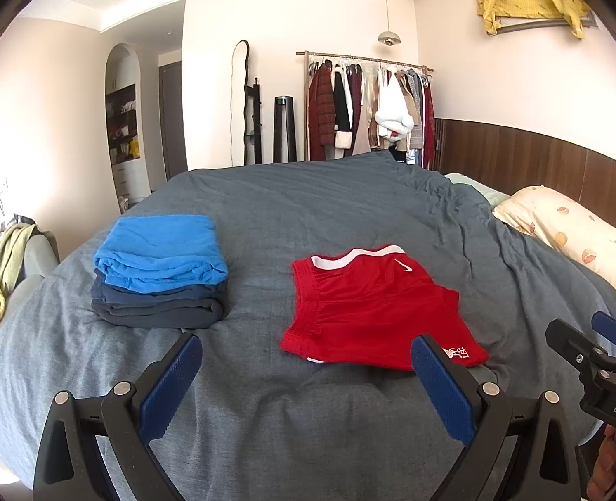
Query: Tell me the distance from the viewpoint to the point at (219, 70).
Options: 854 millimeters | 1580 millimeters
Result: 1580 millimeters
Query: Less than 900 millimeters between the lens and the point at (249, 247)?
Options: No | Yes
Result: Yes
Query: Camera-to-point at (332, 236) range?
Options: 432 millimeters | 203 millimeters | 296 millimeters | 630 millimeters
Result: 630 millimeters
